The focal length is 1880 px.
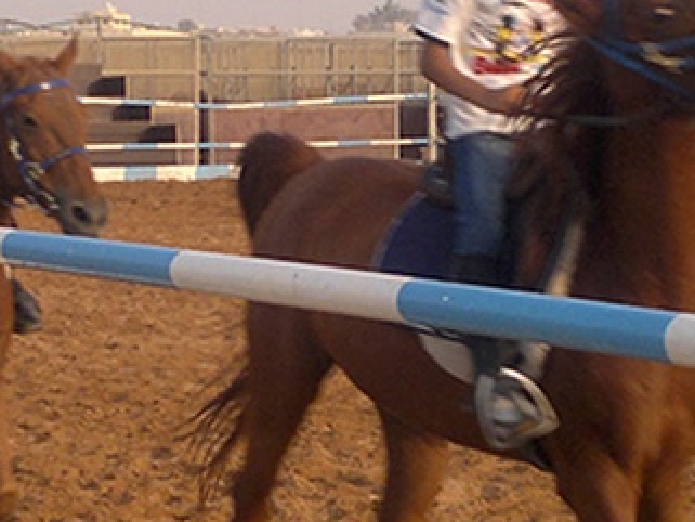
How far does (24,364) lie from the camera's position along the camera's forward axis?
1080 cm

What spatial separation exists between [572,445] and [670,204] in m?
0.59

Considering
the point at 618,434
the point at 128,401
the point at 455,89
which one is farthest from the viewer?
the point at 128,401

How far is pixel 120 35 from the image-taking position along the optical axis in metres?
38.4

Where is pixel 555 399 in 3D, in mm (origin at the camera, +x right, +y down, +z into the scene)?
(463, 309, 4206)

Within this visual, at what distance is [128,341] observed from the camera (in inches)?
458

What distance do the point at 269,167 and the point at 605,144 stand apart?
206 centimetres

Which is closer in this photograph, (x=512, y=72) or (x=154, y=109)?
(x=512, y=72)

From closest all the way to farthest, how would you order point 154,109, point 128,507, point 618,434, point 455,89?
point 618,434 < point 455,89 < point 128,507 < point 154,109

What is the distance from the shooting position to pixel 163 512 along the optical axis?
7.48 m

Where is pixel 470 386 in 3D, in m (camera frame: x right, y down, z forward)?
(0.31, 0.31, 4.66)

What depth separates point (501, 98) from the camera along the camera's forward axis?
191 inches

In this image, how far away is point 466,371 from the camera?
454cm

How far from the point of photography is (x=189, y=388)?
10.1 meters

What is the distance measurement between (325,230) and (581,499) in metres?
1.60

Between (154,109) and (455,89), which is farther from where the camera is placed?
(154,109)

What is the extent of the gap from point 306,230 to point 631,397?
1.75m

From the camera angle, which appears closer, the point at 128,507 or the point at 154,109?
the point at 128,507

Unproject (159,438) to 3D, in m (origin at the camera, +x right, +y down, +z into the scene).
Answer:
(-0.89, 0.84, 8.81)

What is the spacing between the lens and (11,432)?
8.93 meters

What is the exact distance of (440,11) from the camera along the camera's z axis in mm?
4967

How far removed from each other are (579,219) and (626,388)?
47cm

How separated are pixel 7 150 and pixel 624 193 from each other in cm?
272
